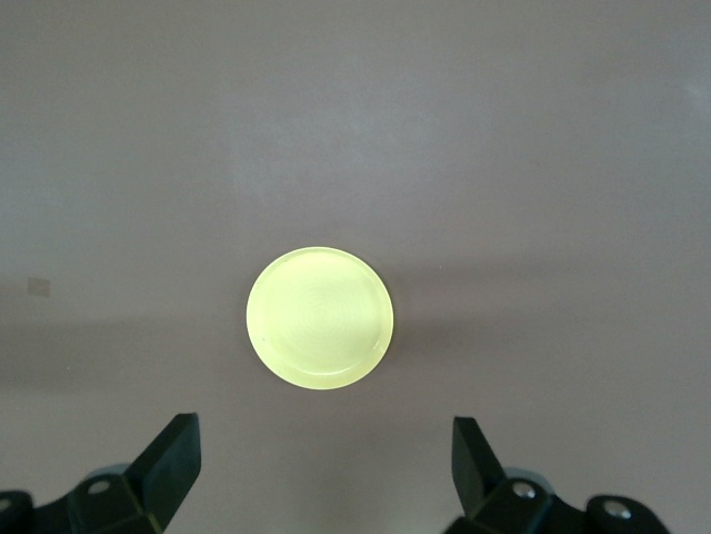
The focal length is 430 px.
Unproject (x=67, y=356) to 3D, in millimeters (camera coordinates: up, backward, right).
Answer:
(-120, -583, -399)

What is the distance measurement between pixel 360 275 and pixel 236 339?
0.188m

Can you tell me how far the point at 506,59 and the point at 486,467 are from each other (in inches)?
19.86

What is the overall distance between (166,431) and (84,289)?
1.732 feet

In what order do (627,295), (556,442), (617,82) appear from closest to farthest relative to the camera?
(617,82) → (627,295) → (556,442)

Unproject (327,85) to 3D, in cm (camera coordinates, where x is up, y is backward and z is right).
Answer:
(21.9, -51.2, -3.7)

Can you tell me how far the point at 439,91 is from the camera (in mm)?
507

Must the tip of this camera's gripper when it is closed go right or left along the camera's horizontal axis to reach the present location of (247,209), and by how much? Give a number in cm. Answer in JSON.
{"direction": "left", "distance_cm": 12.9}

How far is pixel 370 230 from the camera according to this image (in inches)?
21.16

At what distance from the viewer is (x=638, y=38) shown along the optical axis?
488 millimetres

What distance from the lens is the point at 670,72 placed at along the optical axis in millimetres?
492

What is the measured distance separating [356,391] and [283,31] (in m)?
0.456

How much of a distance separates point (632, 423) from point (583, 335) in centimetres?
14.0

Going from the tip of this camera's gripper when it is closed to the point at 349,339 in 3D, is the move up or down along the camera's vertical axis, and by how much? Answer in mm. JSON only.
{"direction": "down", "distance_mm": 32}

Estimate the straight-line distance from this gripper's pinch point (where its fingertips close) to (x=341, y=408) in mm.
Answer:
434

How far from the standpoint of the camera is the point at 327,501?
1.973 feet

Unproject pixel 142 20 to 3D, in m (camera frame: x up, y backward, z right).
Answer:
(0.297, -0.510, -0.258)

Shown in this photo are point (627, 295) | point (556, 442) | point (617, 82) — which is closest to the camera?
point (617, 82)

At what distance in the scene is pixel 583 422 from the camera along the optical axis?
0.564 metres

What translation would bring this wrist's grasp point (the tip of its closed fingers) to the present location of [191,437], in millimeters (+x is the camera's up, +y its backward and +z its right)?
(3, 21, -45)

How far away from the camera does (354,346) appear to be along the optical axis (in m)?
0.555

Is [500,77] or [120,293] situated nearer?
[500,77]

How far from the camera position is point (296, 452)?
23.28 inches

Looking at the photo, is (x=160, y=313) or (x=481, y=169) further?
(x=160, y=313)

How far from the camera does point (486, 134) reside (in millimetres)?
512

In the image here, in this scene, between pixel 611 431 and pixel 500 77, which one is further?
pixel 611 431

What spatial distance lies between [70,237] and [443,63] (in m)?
0.519
